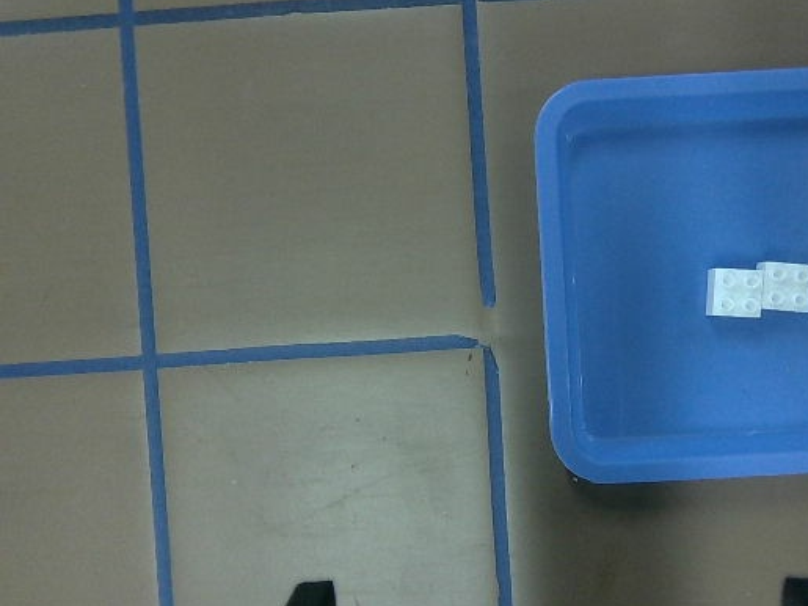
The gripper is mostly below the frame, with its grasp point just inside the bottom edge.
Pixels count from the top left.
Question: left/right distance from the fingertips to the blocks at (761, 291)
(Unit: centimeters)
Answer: My estimate is 16.0cm right.

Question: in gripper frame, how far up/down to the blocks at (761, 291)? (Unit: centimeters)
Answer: It's 4.6cm up.

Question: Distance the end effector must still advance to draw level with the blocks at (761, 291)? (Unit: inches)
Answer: It's 13.2in.

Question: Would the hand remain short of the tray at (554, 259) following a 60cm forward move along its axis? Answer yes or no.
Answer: No.

